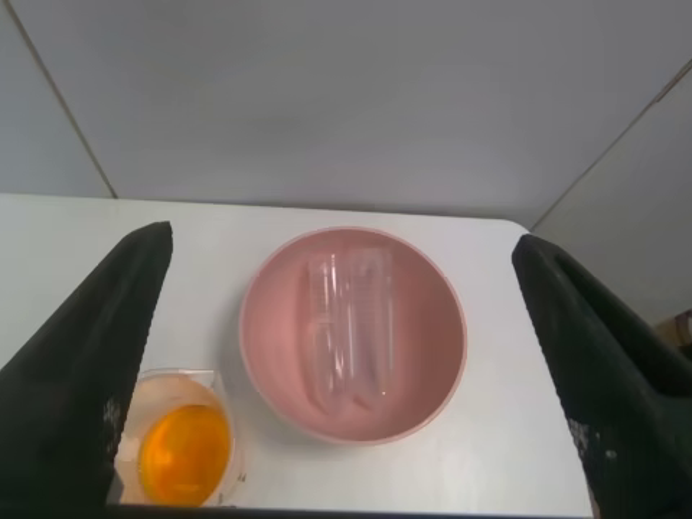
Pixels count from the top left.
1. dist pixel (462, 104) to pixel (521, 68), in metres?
0.041 metres
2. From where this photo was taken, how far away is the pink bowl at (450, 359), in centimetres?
31.4 centimetres
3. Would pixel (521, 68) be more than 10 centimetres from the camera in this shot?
yes
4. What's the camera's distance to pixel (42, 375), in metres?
0.072 metres
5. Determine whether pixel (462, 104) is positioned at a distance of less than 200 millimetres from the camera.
no
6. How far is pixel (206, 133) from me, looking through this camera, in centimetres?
33.6 centimetres
